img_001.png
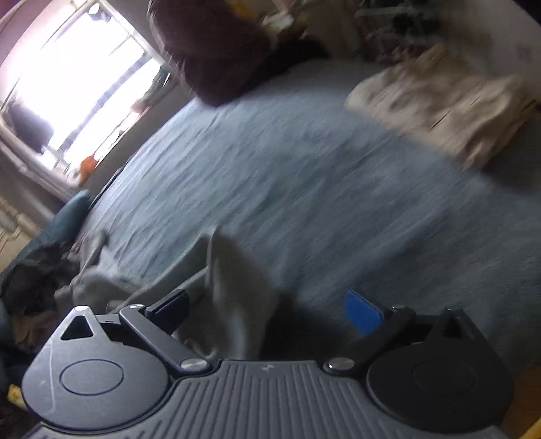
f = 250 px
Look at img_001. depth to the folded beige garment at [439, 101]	23 centimeters
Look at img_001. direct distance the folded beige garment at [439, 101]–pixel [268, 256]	29 centimeters
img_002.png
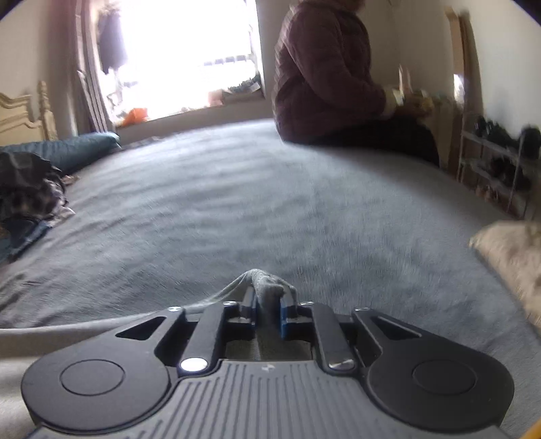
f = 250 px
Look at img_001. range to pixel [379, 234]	21 centimeters
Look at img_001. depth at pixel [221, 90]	80 centimeters
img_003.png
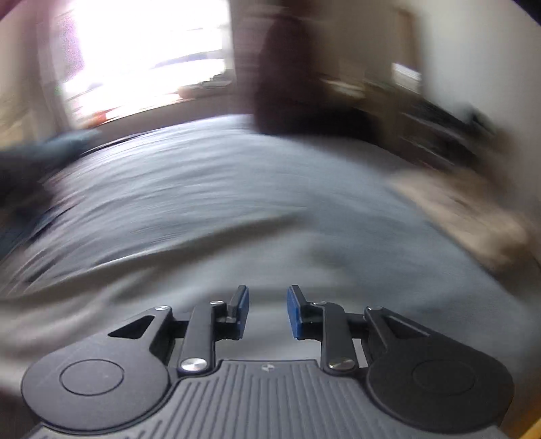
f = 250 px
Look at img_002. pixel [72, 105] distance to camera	149 centimeters
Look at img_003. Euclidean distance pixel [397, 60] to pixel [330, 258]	190 centimeters
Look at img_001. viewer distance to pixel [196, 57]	73 centimeters
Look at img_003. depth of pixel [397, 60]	135 centimeters
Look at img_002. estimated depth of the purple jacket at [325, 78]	59 centimeters
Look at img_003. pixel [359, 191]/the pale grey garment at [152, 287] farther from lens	pixel [359, 191]
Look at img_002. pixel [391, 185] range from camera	39 centimeters
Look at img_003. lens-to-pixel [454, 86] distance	100 centimeters
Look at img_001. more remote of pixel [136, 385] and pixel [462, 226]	pixel [462, 226]
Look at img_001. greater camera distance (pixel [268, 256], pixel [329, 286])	pixel [268, 256]
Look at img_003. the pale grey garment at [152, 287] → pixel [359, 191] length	35 centimeters
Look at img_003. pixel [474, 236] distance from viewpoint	25 centimeters
